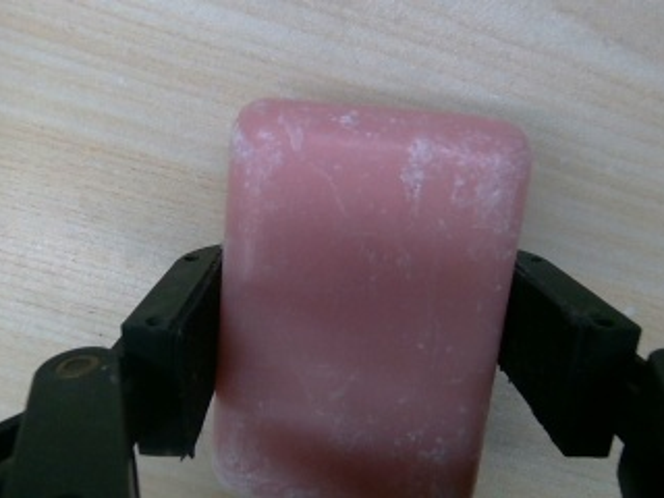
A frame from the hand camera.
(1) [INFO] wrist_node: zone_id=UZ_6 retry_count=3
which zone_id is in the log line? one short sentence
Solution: The zone_id is UZ_6.
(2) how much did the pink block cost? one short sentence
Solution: I can't tell its price from the photo.
(3) please estimate depth for the pink soap bar near (368, 258)
Solution: From where the picture was taken, the pink soap bar near (368, 258) is about 7.2cm away.
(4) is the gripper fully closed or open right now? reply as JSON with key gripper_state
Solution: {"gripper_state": "open"}
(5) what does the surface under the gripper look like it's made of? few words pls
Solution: Light-colored wood or wood laminate
